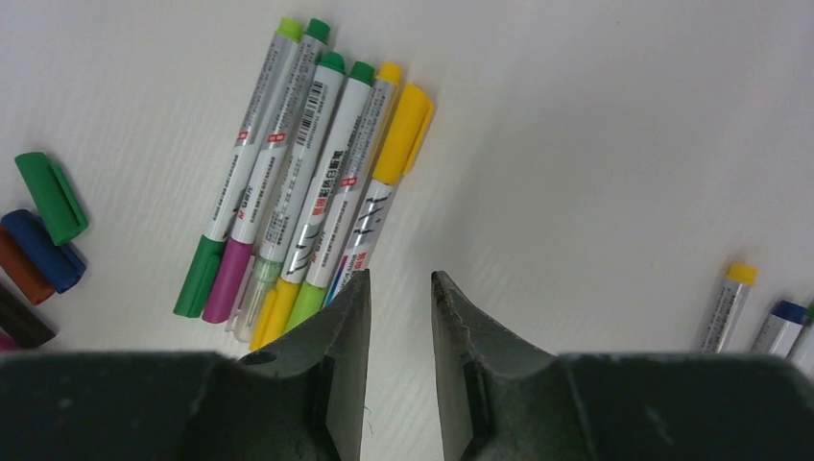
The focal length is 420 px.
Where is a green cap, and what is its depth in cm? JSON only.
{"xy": [60, 211], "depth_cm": 18.6}
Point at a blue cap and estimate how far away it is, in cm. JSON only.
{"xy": [789, 311], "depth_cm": 18.0}
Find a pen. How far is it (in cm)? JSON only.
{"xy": [193, 295], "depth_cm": 18.7}
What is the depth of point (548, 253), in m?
0.187
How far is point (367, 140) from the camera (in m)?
0.173
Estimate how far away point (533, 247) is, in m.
0.187
